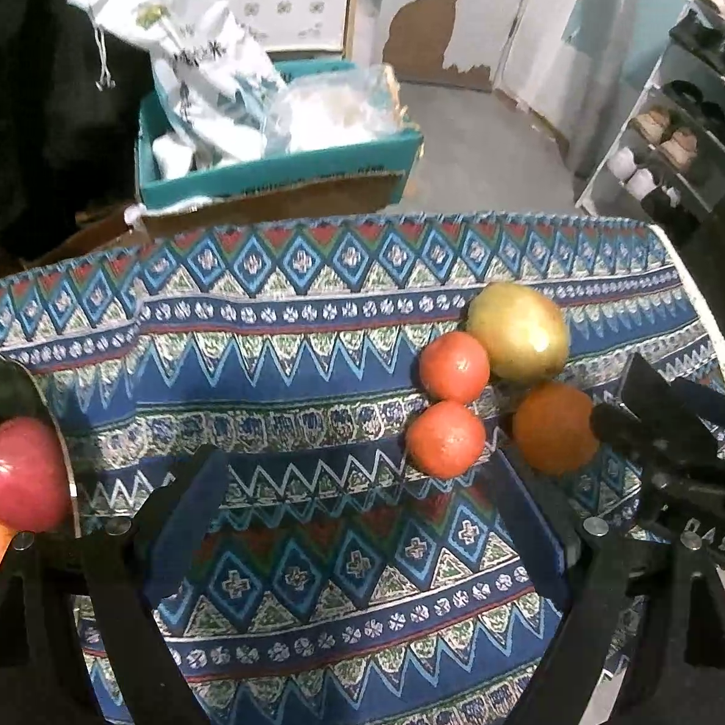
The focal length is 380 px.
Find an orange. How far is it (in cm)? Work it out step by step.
Pixel: (444, 440)
Edge pixels: (418, 467), (472, 413)
Span in pixels = sqrt((472 - 418)^2 + (467 - 413)^2) = 76 px
Real span ≈ 4.3 cm
Depth = focal length * real span / span in pixels = 380 * 4.3 / 76 = 21.5 cm
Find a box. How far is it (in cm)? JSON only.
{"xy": [387, 156], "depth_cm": 42.6}
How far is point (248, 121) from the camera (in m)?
0.396
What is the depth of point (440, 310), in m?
0.279
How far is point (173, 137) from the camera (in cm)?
40.7
